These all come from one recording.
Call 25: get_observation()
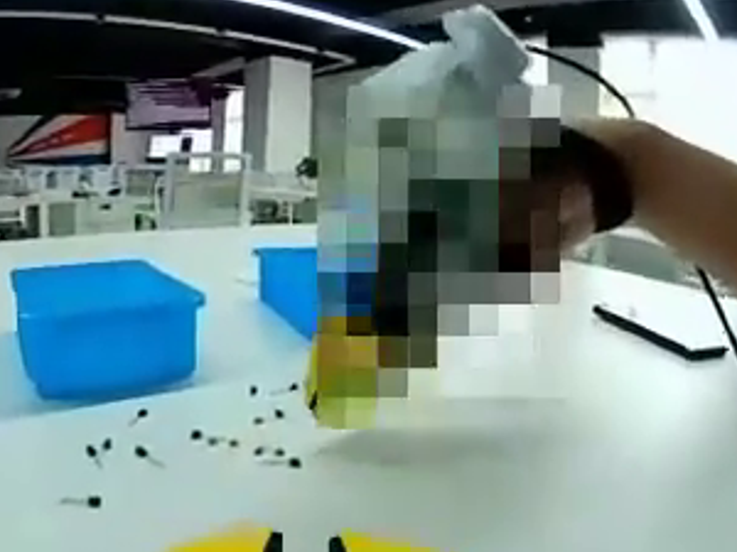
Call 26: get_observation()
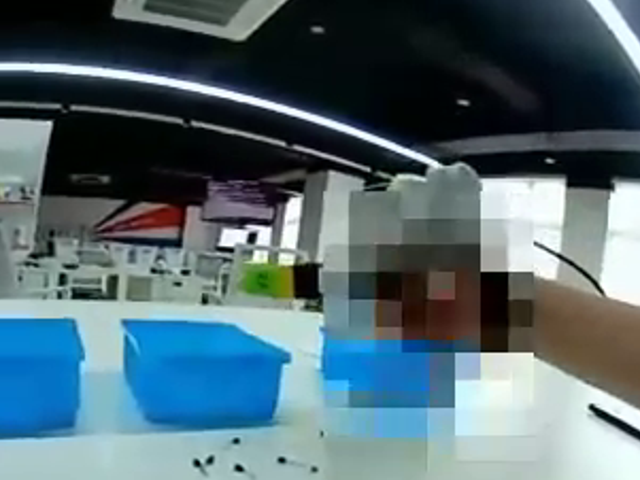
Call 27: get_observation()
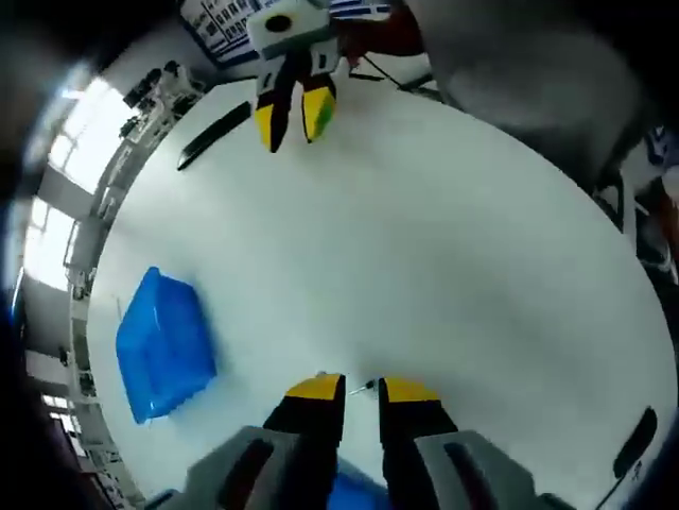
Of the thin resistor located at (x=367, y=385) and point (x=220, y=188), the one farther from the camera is point (x=220, y=188).
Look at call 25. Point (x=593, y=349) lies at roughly forty-six centimetres from the camera.
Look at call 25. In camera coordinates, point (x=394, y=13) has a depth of four hundred sixty-six centimetres.
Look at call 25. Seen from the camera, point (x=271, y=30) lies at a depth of four hundred eighty-four centimetres.
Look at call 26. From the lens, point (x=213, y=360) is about thirty-two centimetres away.
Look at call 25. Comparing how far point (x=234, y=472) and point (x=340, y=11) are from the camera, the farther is point (x=340, y=11).
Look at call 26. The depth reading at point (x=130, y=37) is three hundred three centimetres.
